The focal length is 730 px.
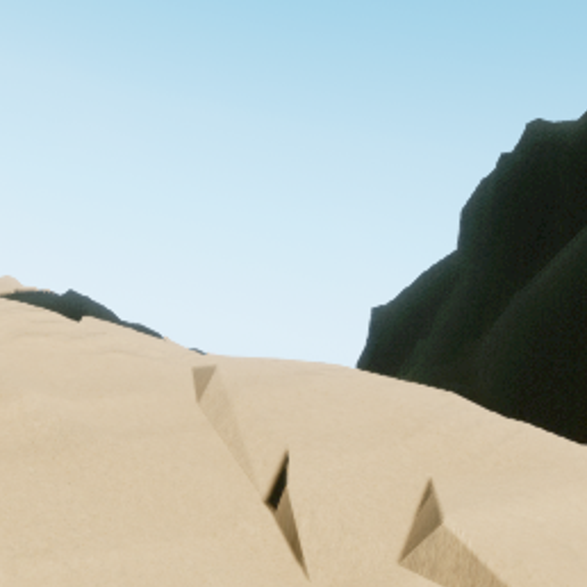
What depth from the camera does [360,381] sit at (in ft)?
14.8

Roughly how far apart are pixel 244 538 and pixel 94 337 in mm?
1937

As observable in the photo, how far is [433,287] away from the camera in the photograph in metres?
22.3

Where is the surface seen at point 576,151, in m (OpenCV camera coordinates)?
(5.69, -2.93, 16.47)

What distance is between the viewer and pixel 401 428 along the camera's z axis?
394 cm

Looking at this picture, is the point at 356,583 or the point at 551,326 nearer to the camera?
the point at 356,583

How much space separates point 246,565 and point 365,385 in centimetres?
170

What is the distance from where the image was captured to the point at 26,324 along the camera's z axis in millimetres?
4396

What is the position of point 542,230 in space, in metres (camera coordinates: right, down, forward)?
(5.15, -1.31, 16.82)

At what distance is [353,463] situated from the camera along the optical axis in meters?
3.50

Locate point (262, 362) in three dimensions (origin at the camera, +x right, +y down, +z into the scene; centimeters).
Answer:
(-21, 42, 438)

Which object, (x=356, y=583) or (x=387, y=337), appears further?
(x=387, y=337)

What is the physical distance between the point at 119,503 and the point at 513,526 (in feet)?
5.23

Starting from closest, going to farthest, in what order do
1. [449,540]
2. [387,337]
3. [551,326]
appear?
[449,540] → [551,326] → [387,337]

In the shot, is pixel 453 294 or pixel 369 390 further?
pixel 453 294

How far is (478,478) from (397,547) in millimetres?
640

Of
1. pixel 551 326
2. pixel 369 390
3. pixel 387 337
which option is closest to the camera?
pixel 369 390

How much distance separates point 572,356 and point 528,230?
4.43 meters

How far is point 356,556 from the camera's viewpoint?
3.03 meters

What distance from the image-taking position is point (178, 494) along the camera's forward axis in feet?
10.5

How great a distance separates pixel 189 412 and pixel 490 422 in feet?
5.18

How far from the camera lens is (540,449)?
153 inches

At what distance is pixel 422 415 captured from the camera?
4054 mm
